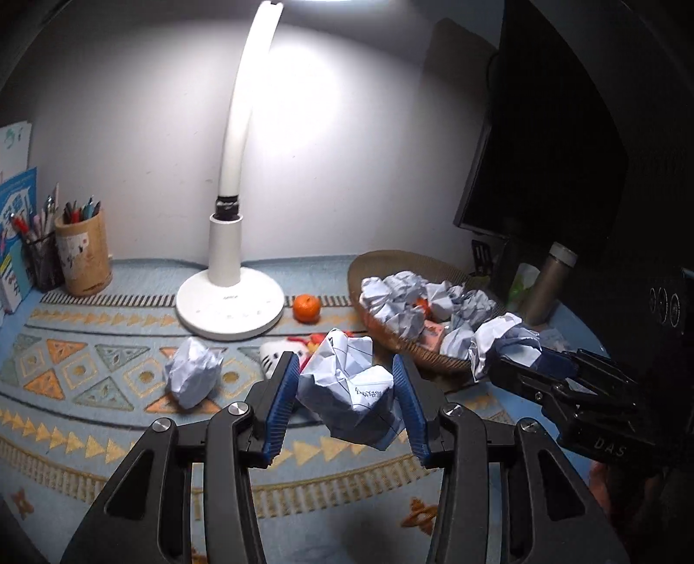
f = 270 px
<question>Give the depth of the white desk lamp seen at (x=230, y=300) relative to the camera.</question>
<answer>34.5 centimetres</answer>
<question>The tangerine seen at (x=307, y=308) is how far from the camera?</question>
<answer>35.7 centimetres</answer>
<question>Find the distance between the metal bottle seen at (x=549, y=282) and the camera.</question>
<answer>46.0 centimetres</answer>
<question>Which is the more faraway one, the white crumpled paper ball seen at (x=348, y=392) or the wicker basket seen at (x=391, y=333)?</question>
<answer>the wicker basket</answer>
